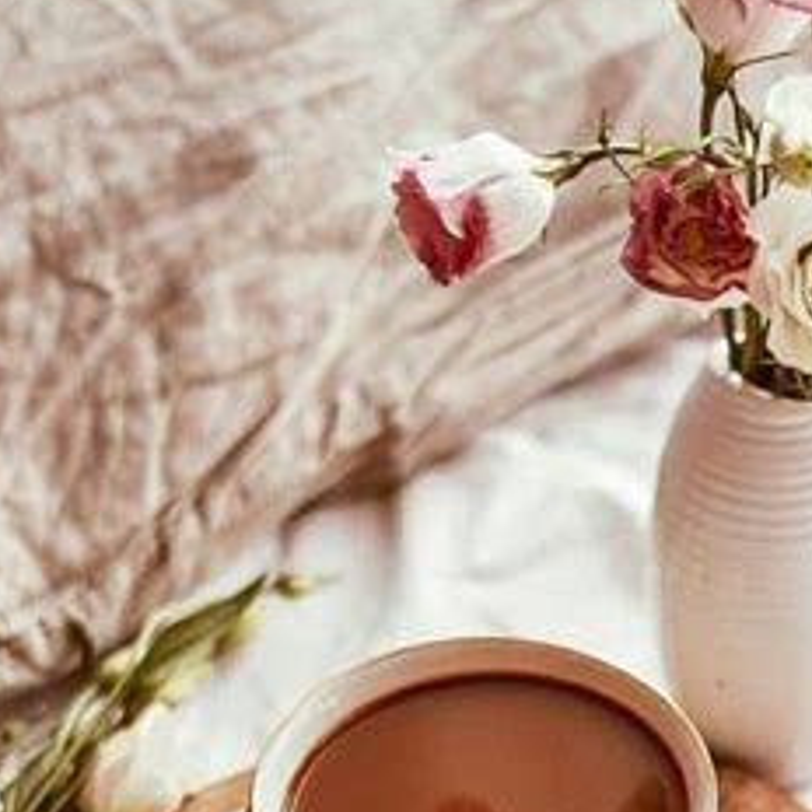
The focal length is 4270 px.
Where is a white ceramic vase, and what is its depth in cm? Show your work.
Pixel: (771, 568)
Opposite edges: (761, 390), (778, 782)
Span in pixels = √((778 − 761)² + (782 − 390)²) = 392 px
True span ≈ 10.6 cm
Distance from the camera = focal length × true span / span in pixels = 4270 × 10.6 / 392 = 115.5 cm
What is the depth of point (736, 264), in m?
1.05
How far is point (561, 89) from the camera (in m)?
1.27
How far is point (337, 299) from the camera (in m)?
1.25
